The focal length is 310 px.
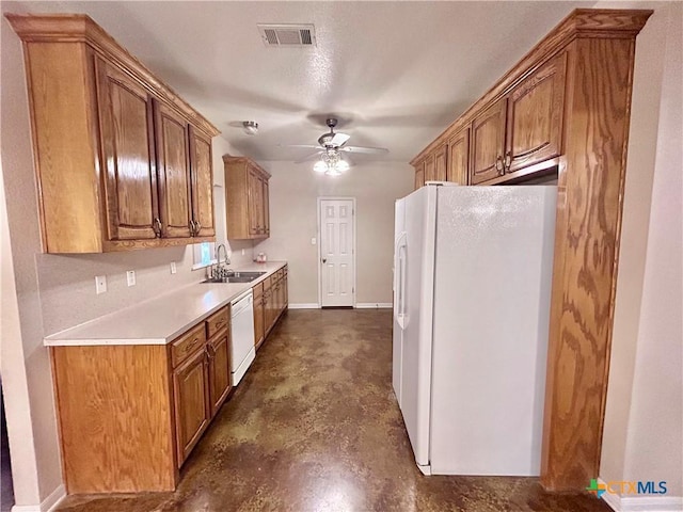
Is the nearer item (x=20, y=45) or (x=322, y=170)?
(x=20, y=45)

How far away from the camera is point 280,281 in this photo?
4914 millimetres

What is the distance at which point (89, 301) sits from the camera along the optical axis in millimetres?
1898

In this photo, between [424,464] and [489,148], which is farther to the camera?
[489,148]

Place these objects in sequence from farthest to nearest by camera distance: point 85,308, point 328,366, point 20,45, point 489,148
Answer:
point 328,366 > point 489,148 > point 85,308 > point 20,45

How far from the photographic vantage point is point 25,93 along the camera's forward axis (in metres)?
1.50

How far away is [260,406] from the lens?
261cm

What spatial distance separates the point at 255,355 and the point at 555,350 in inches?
114

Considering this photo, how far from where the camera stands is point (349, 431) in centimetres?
230

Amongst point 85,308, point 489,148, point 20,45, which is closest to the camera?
point 20,45

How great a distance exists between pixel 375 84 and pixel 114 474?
3139 mm

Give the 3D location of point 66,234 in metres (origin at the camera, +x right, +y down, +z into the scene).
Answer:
(-1.43, -0.11, 1.59)

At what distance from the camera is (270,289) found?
4188 millimetres

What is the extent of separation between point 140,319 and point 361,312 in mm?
3966

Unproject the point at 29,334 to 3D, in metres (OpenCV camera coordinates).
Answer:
(-1.57, 0.39, 1.54)

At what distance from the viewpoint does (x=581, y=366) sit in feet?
5.60

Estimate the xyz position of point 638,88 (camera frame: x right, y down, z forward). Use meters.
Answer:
(1.48, -0.84, 1.53)

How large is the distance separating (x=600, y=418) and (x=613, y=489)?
37 centimetres

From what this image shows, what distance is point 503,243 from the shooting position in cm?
177

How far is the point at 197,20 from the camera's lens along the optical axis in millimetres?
1734

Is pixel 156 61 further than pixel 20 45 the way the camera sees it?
Yes

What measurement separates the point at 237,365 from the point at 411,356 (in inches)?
64.1

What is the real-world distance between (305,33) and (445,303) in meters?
1.82
